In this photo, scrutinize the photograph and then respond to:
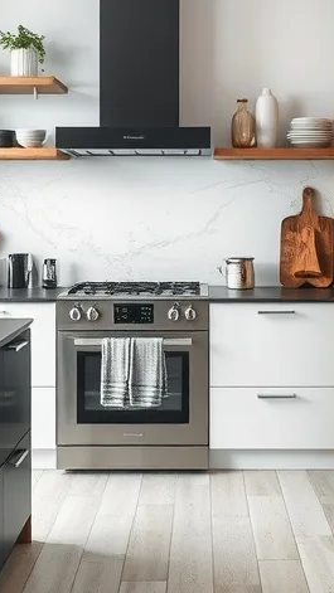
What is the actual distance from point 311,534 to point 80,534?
2.91ft

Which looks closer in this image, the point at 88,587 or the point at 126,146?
the point at 88,587

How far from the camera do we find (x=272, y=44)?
484 centimetres

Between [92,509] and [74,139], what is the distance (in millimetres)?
1693

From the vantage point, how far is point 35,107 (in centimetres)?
496

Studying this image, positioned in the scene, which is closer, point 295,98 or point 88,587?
point 88,587

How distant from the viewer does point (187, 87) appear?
4.90 m

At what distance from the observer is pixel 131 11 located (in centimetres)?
458

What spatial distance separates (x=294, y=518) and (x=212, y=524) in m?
0.33

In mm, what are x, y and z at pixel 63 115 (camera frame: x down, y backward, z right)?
(-972, -4960, -555)

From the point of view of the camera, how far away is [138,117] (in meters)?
4.59

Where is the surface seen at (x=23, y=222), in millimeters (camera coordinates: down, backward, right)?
(-401, -5023, -767)

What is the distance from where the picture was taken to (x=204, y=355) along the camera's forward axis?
4.42 meters

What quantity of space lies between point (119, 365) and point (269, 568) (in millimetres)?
1345

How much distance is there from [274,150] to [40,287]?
1413mm

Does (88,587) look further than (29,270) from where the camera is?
No

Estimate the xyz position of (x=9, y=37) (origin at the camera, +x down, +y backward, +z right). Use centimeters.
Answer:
(-133, -470, -81)

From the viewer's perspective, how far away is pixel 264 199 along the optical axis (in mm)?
4923

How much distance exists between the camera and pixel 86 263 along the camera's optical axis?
16.5ft

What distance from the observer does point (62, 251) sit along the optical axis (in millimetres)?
5031

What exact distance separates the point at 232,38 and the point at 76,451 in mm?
2251
